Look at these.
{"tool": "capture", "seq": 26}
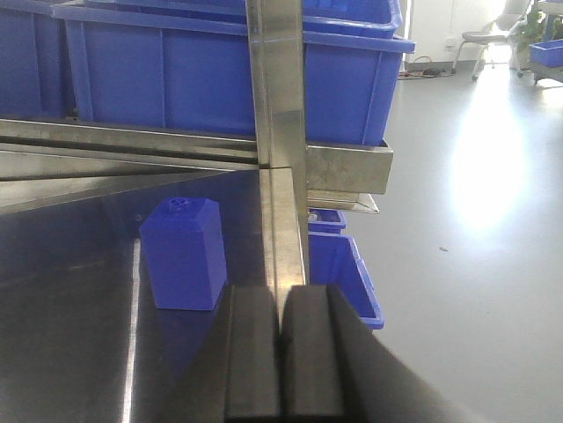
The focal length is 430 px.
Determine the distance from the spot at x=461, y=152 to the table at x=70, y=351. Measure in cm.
284 cm

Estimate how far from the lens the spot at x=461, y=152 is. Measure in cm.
279 cm

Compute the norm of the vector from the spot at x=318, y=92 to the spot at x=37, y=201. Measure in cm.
38 cm

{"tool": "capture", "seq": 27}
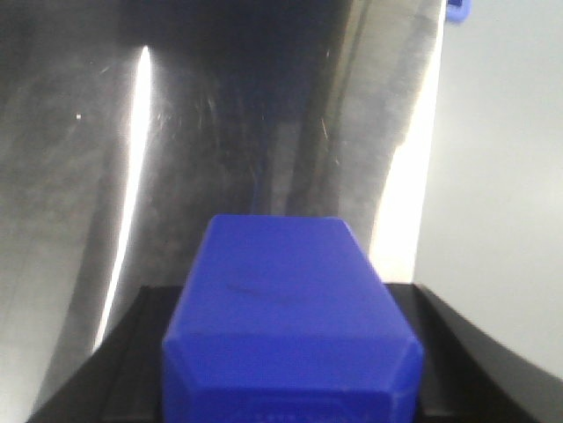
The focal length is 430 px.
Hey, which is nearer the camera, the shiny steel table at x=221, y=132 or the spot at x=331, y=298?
The spot at x=331, y=298

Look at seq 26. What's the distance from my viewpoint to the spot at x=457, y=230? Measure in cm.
194 cm

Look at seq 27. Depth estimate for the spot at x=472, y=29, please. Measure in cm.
118 cm

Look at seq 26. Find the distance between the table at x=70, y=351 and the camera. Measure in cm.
29 cm

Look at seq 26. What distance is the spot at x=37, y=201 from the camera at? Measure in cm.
51 cm

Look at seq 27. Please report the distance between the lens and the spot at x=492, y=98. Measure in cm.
114 cm

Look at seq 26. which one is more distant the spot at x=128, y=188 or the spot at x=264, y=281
The spot at x=128, y=188

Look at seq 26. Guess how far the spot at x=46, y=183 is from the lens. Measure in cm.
55 cm

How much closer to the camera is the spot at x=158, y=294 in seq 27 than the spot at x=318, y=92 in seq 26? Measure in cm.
51 cm

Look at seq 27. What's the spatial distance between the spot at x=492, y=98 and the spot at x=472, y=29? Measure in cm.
20 cm

